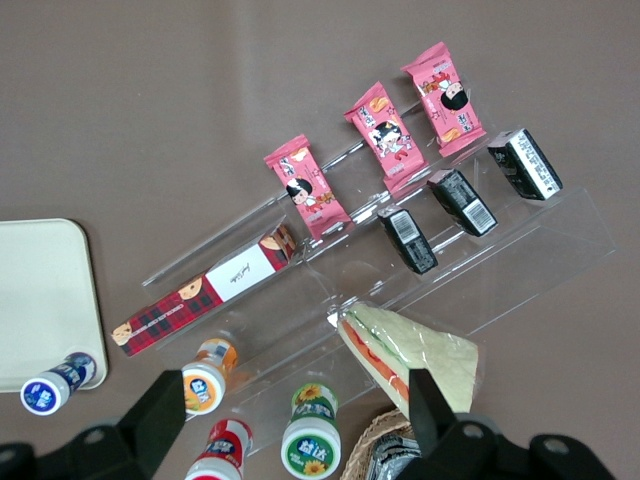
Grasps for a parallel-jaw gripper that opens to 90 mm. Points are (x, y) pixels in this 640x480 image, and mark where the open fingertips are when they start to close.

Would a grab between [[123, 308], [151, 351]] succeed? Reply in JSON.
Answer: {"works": false, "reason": "off_balance"}

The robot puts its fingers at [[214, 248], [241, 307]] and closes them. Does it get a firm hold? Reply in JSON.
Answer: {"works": true}

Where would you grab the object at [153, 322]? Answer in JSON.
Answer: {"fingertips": [[203, 261], [230, 310]]}

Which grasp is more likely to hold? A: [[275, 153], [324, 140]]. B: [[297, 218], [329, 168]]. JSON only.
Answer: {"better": "B", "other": "finger_hits_object"}

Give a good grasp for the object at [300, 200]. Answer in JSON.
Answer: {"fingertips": [[288, 203], [334, 175]]}

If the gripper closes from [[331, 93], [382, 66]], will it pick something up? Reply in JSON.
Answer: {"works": false, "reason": "misses"}

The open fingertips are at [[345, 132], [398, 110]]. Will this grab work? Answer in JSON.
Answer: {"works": true}

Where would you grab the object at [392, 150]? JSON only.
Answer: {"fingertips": [[361, 155], [408, 125]]}

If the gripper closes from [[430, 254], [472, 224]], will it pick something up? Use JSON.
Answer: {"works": false, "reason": "finger_hits_object"}

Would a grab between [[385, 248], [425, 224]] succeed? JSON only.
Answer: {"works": true}

